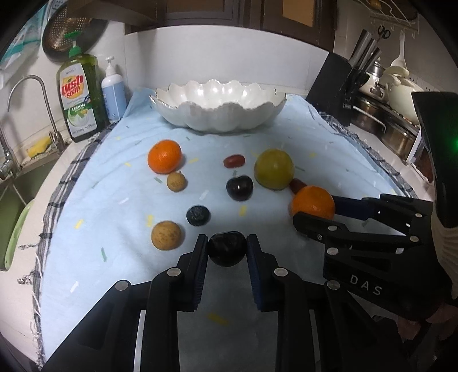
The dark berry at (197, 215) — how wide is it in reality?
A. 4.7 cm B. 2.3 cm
B. 2.3 cm
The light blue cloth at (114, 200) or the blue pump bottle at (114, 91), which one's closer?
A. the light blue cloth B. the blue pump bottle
A. the light blue cloth
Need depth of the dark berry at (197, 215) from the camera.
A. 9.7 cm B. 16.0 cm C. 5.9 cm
B. 16.0 cm
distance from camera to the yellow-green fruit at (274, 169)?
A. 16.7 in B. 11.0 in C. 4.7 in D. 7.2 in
D. 7.2 in
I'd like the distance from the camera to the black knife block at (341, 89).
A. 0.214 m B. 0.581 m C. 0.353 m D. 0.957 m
C. 0.353 m
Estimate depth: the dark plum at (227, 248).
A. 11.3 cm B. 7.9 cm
A. 11.3 cm
